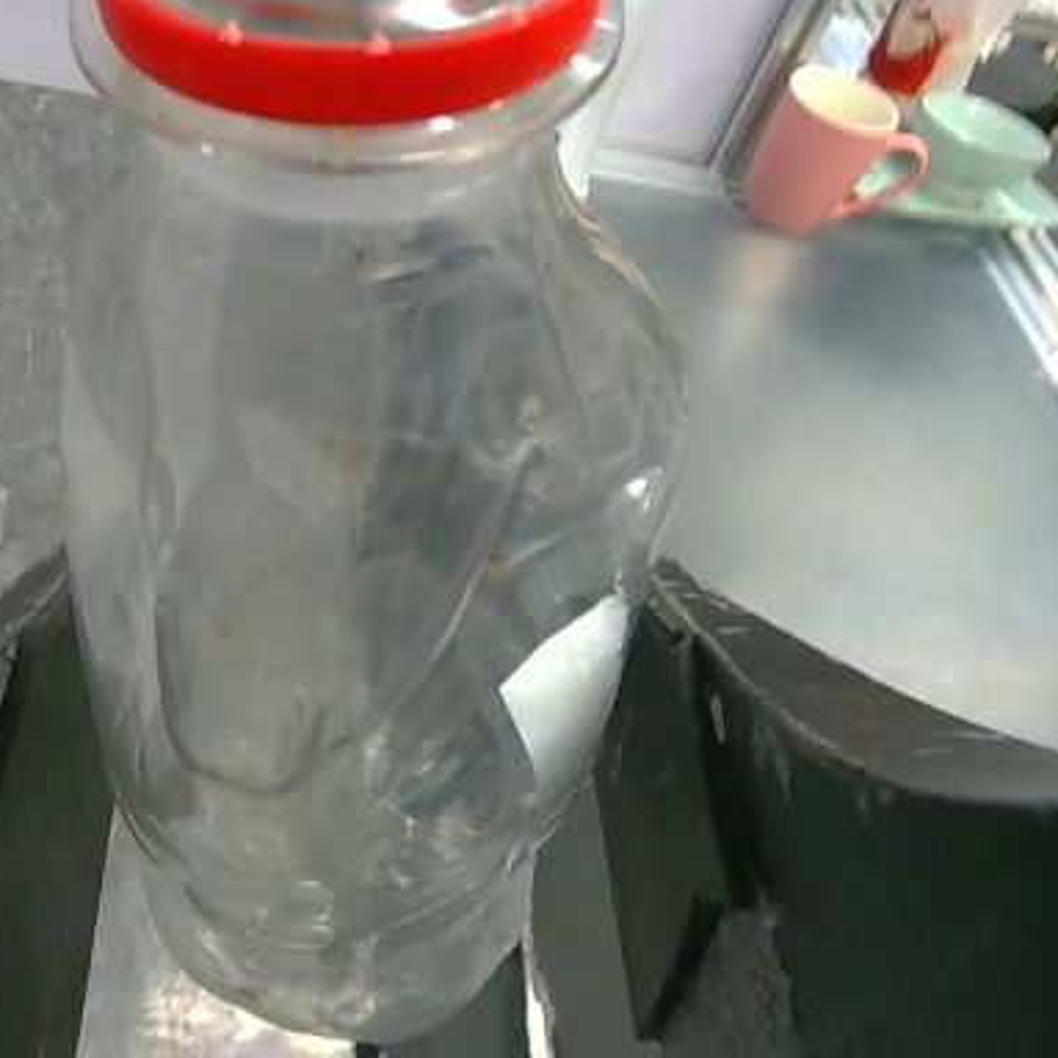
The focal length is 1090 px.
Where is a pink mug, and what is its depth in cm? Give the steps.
Position in the image: (832, 125)
Edge pixels: (803, 233), (876, 87)
Size in the image = sqrt((876 - 803)**2 + (233 - 87)**2) = 163 px
True size ~ 11.6 cm
Distance = focal length * true size / size in the image = 1090 * 11.6 / 163 = 77.6 cm
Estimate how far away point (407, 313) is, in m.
0.072
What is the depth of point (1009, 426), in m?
0.728
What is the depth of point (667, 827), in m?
0.104
